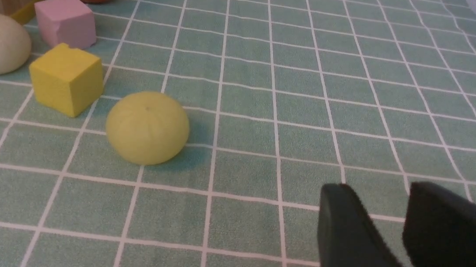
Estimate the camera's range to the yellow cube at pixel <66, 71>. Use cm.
27.9 cm.
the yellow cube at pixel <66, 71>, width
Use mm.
54 mm.
